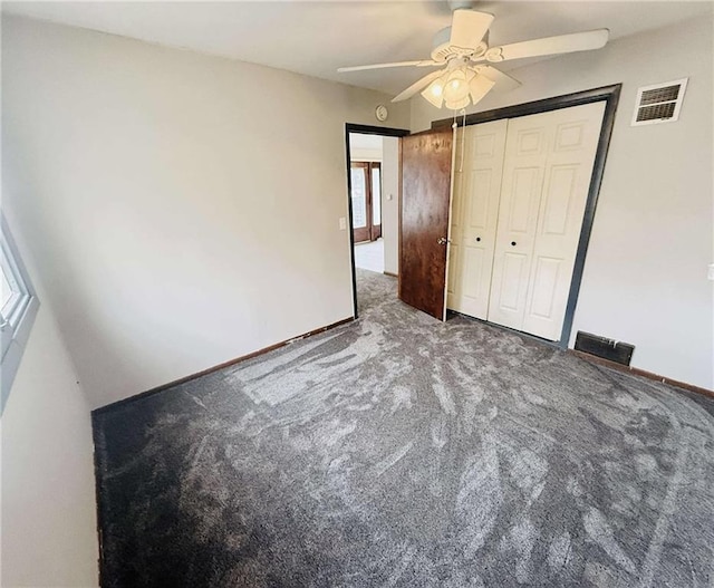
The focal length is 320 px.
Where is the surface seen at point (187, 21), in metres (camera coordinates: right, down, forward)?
(-0.91, -1.47, 1.71)

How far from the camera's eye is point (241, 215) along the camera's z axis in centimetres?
251

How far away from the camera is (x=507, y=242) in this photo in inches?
119

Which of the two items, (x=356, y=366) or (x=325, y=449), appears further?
(x=356, y=366)

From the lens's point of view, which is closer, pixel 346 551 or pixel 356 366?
pixel 346 551

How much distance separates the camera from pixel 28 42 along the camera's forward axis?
63.6 inches

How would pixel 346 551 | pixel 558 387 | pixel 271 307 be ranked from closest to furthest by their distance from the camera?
1. pixel 346 551
2. pixel 558 387
3. pixel 271 307

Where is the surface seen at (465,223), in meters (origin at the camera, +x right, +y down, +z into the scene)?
(1.15, -0.74, 3.33)

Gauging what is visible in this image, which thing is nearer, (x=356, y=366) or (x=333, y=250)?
(x=356, y=366)

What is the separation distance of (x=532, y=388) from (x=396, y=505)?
139 cm

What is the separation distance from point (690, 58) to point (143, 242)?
3590 millimetres

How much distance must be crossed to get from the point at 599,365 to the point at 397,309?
197cm

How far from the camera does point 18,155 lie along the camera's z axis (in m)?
1.67

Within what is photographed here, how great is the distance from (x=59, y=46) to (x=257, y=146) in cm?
114

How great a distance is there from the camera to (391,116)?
332 cm

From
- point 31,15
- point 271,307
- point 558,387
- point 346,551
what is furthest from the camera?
point 271,307

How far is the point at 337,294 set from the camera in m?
3.37

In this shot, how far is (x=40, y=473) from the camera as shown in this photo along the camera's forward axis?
1002mm

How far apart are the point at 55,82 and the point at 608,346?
13.3ft

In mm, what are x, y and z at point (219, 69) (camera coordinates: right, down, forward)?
(-958, -1560, 2197)

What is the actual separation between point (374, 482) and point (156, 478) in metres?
1.16

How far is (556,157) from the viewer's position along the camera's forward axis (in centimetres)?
255

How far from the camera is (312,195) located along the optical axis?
2.91m
